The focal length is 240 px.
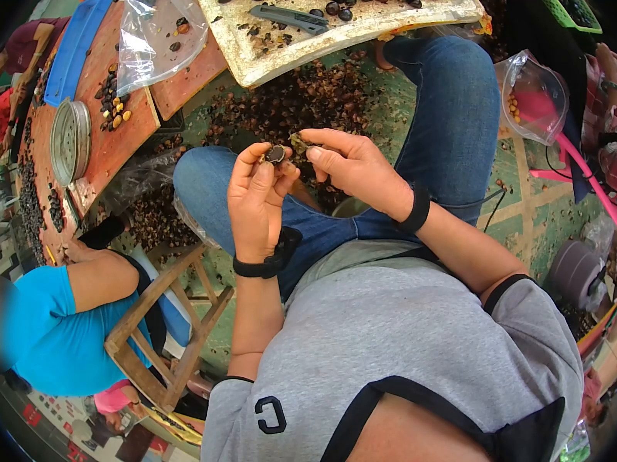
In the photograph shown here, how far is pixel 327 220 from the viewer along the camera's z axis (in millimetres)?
437

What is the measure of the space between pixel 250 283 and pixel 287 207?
0.168 m

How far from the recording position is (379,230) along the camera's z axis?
1.186ft

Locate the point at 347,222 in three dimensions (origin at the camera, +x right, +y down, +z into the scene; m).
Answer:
(0.070, -0.016, 0.418)

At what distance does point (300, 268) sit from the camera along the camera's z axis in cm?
41.5

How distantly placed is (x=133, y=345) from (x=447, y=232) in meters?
0.715

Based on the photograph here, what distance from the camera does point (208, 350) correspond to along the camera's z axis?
4.150 feet

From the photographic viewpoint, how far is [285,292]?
1.417 ft

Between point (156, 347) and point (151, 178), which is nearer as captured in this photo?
point (156, 347)

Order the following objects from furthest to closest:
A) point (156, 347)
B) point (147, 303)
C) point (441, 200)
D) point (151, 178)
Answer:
point (151, 178), point (156, 347), point (147, 303), point (441, 200)

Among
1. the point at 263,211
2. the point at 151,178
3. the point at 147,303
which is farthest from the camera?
the point at 151,178

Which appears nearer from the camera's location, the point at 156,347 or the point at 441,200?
the point at 441,200

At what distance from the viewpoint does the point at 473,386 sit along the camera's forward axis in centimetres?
12.4

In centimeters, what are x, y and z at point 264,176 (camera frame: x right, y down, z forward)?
(-4.9, -6.0, 25.5)

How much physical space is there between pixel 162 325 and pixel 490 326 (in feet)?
2.676

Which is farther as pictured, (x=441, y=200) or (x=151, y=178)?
(x=151, y=178)

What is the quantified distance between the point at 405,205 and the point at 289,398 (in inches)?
8.92

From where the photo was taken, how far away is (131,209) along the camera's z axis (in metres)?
0.909

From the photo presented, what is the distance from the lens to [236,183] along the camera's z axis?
27.0cm

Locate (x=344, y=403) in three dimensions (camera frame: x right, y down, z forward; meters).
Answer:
(0.029, 0.146, 0.159)

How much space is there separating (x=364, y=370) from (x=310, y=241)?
0.850ft

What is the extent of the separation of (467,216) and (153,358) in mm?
754

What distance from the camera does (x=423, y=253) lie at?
0.310m
